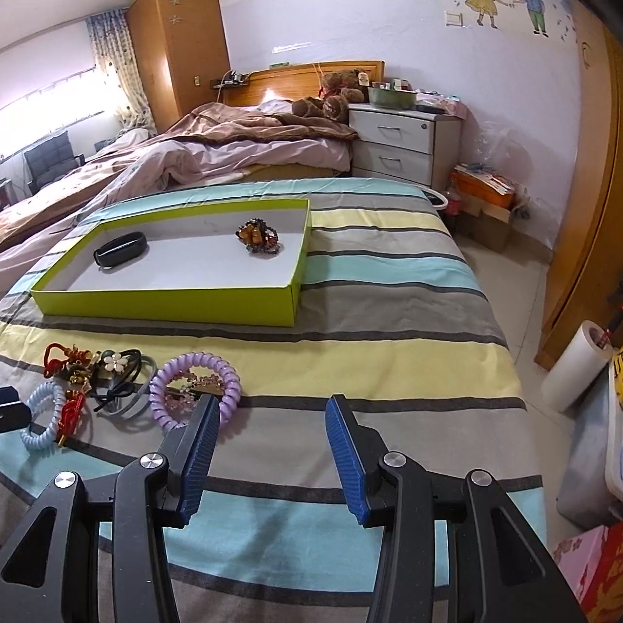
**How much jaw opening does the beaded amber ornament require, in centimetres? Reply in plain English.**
The physical width of the beaded amber ornament comes out to 4.0 cm.

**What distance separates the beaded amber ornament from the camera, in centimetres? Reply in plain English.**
The depth of the beaded amber ornament is 26.9 cm.

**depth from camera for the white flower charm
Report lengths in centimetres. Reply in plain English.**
The white flower charm lies at roughly 18.6 cm from the camera.

